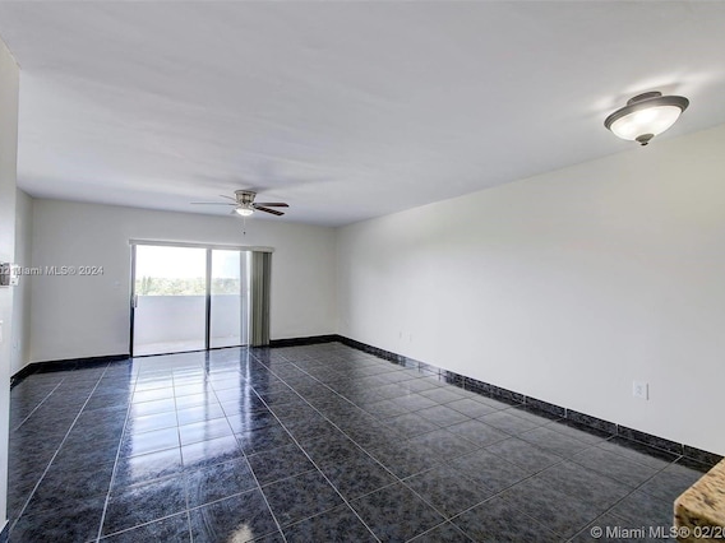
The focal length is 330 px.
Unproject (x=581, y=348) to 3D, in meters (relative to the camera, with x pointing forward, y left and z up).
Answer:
(3.28, -2.09, -0.74)

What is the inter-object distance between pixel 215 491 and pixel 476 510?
5.38ft

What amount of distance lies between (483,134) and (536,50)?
0.96 metres

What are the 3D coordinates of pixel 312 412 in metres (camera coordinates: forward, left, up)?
(3.38, 0.52, -1.44)

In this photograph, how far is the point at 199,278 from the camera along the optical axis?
5988 mm

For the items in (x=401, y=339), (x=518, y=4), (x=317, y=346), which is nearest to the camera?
(x=518, y=4)

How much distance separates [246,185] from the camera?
3.96 metres

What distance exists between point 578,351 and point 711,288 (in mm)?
1087

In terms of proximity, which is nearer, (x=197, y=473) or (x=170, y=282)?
(x=197, y=473)

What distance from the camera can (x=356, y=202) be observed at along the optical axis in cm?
487

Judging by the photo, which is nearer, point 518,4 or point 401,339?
point 518,4

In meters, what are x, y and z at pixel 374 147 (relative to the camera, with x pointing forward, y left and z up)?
(2.88, -0.10, 1.07)

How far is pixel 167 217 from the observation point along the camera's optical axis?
5.50 m

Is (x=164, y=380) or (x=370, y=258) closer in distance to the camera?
(x=164, y=380)

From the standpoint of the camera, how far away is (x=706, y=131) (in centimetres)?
260

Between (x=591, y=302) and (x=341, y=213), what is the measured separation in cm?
377

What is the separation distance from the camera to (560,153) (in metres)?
3.05

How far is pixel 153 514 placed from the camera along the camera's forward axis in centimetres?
189

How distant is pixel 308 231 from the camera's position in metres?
6.92

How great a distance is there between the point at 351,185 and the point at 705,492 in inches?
149

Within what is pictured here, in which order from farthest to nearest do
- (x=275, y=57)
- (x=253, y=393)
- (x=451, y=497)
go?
(x=253, y=393)
(x=451, y=497)
(x=275, y=57)

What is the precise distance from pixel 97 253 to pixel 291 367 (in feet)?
11.5

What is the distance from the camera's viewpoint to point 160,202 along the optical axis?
4807mm
